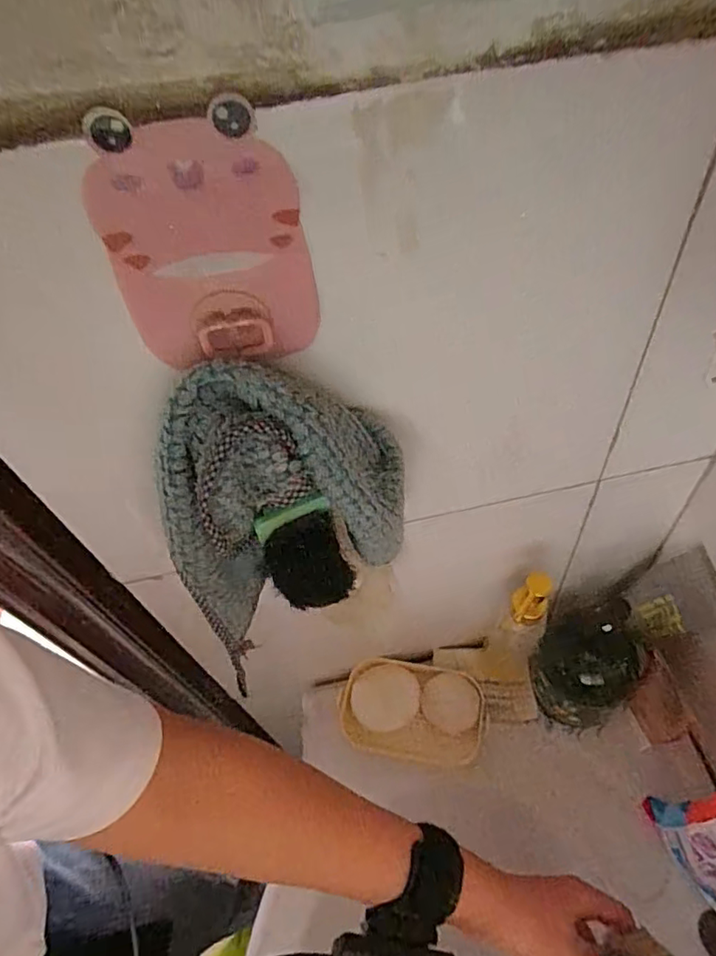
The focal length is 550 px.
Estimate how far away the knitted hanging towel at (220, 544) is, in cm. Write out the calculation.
Edges: (245, 360), (245, 697)
Actual span ~ 16.8 cm
Apparent span = 697 - 360 = 337 px
Distance from the camera = focal length * actual span / apparent span = 550 * 16.8 / 337 = 27.4 cm
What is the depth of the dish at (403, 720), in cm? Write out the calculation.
Edges: (338, 713), (485, 713)
Actual span ~ 14.2 cm
Apparent span = 485 - 338 = 147 px
Distance from the camera = focal length * actual span / apparent span = 550 * 14.2 / 147 = 53.1 cm
